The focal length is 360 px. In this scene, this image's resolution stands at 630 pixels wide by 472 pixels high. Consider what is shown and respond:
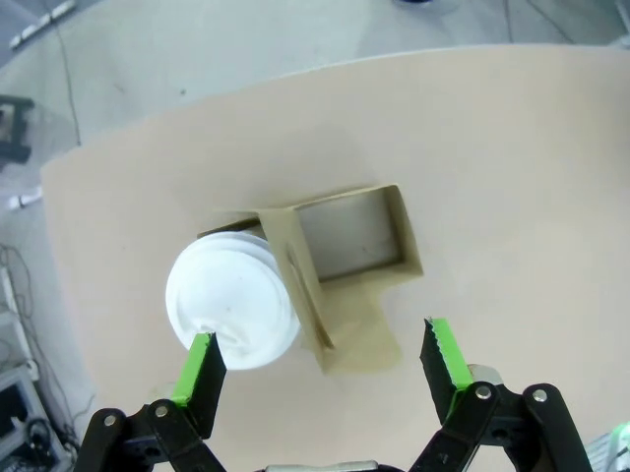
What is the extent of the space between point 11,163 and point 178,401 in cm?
200.4

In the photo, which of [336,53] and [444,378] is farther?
[336,53]

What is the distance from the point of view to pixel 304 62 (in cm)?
120.4

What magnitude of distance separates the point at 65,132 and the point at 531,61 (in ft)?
5.62

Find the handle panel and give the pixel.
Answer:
[299, 285]

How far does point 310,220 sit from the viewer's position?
0.39m

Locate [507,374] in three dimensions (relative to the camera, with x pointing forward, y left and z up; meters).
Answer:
(0.386, -0.245, -0.169)

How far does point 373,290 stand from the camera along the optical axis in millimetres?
357

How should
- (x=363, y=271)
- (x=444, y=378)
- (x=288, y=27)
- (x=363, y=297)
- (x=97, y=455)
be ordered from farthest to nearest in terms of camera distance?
(x=288, y=27) > (x=363, y=271) > (x=363, y=297) > (x=444, y=378) > (x=97, y=455)

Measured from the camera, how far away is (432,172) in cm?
37.7

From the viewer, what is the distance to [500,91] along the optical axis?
367mm

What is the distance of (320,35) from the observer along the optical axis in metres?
1.19

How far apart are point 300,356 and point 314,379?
0.03 meters

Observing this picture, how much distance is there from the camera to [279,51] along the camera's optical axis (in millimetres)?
1204

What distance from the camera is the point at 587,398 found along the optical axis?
38.3 cm

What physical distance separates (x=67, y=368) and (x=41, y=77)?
146.7 centimetres

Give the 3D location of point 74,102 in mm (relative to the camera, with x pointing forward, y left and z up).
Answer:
(1279, 1097, 632)

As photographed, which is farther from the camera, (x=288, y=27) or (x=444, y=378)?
(x=288, y=27)
